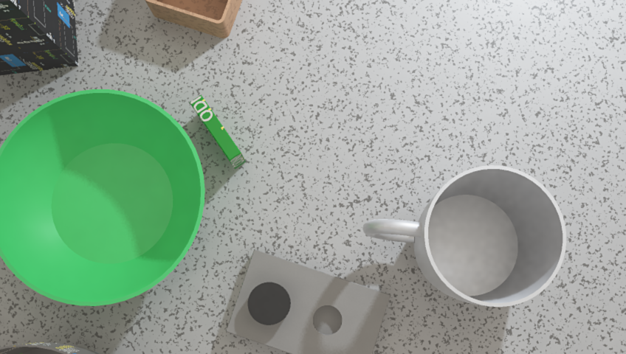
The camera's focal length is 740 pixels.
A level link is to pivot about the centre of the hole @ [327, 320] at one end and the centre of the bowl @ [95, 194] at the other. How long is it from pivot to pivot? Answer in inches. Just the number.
7.4
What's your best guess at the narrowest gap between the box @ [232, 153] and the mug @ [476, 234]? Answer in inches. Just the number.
4.1
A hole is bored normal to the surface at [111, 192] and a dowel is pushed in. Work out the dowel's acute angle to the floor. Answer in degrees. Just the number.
90
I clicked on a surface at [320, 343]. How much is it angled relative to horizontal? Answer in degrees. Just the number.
0
